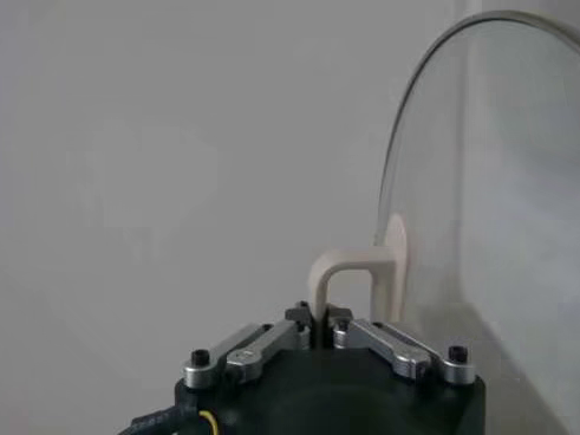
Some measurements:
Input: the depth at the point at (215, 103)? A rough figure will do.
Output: 53 cm from the camera.
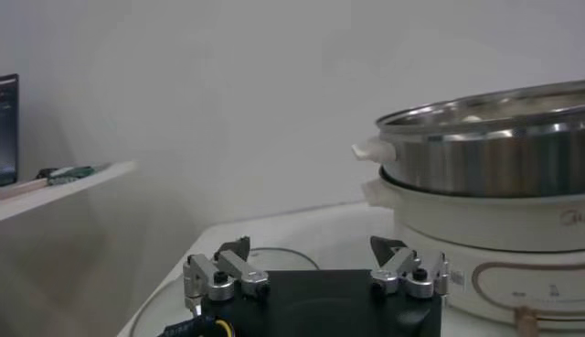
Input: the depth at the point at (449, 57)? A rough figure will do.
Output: 65 cm from the camera.
